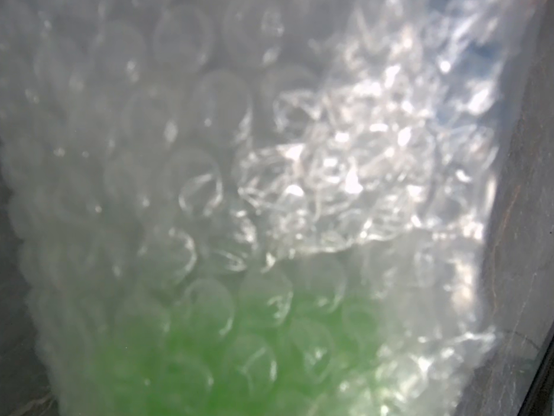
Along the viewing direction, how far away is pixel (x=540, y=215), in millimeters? Around 387 mm.
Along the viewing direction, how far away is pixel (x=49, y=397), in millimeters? Around 104 mm.
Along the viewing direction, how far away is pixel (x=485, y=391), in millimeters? Around 300 mm.
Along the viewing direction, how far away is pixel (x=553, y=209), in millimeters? Around 412 mm.
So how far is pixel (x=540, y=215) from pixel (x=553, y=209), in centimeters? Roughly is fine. The distance is about 4 cm.
